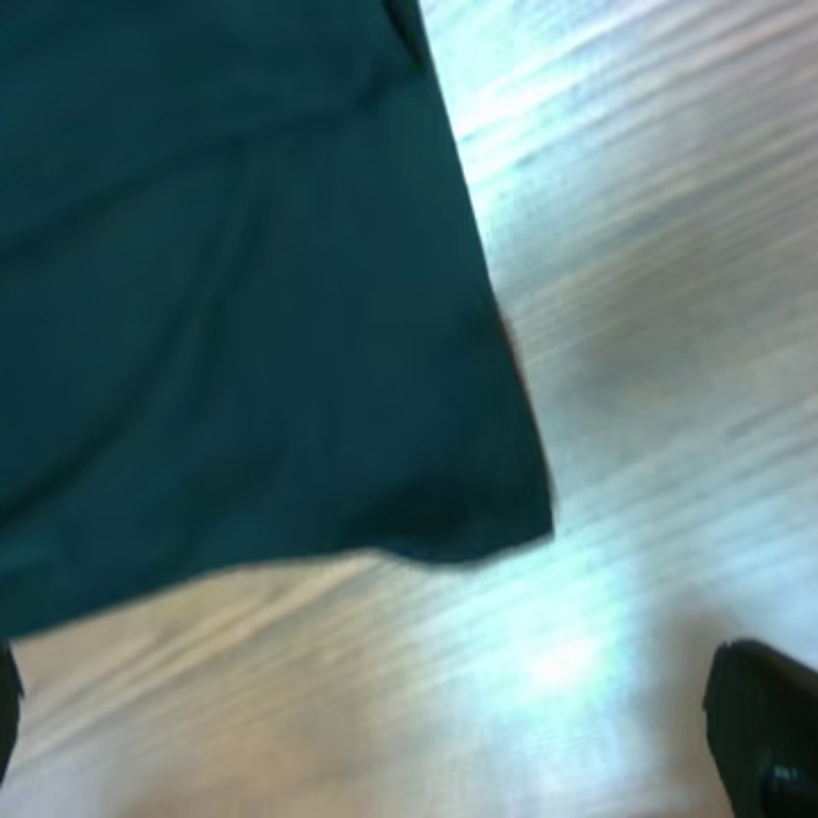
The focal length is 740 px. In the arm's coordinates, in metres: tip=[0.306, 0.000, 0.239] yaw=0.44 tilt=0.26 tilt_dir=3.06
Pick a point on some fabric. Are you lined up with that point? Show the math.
Fabric: at (78, 348)
Spot straight below the gripper: (491, 328)
Gap right in the picture: about -0.204 m
Gap up in the picture: about -0.020 m
Picture right, in the arm's axes = (cos(yaw), sin(yaw)) = (cos(0.44), sin(0.44)) = (0.905, 0.426)
Picture up, in the arm's axes = (-sin(yaw), cos(yaw)) = (-0.426, 0.905)
Move = gap right * picture right + gap up * picture up = -0.204 * (0.905, 0.426) + (-0.020) * (-0.426, 0.905) = (-0.176, -0.105) m
New position = tip + move = (0.306, 0.000) + (-0.176, -0.105) = (0.130, -0.105) m
Distance to move = sqrt((-0.176)^2 + (-0.105)^2) = 0.205 m
Lined up (within 0.02 m)? 0.205 >= 0.02, so no
